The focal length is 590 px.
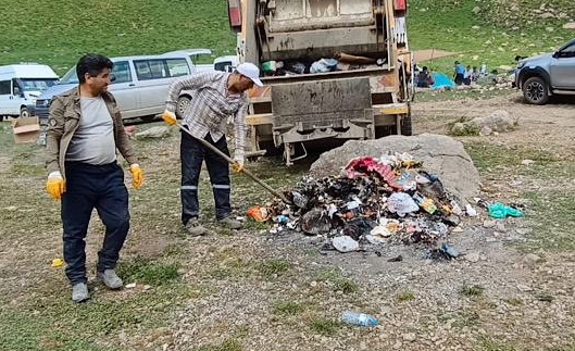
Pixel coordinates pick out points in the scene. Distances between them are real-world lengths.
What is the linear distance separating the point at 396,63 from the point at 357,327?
13.8ft

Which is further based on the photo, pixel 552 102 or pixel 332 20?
pixel 552 102

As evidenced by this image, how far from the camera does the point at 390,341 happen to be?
312cm

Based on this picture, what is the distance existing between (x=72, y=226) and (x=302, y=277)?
1.56 meters

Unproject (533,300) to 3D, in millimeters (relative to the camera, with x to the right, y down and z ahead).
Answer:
(1446, 736, 3424)

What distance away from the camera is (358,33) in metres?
7.61

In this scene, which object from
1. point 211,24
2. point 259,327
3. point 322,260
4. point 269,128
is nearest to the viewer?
point 259,327

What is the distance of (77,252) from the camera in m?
4.00

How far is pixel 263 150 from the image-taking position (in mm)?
7056

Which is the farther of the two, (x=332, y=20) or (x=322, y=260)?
(x=332, y=20)

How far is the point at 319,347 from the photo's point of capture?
3.12 m

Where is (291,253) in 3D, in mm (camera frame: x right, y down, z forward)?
(35, 588, 4454)

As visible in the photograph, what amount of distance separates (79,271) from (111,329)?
2.11ft

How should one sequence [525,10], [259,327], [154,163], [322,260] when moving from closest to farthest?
[259,327] → [322,260] → [154,163] → [525,10]

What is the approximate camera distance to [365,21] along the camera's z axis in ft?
25.0

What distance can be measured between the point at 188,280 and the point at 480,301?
6.37ft

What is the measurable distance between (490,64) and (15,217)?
760 inches

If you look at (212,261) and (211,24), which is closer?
(212,261)

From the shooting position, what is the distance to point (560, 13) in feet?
93.6

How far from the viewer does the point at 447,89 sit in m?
17.2

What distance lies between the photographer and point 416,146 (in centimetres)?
589

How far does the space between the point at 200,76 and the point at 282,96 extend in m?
1.77

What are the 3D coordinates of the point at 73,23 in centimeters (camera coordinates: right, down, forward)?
(-1296, -924, 3620)
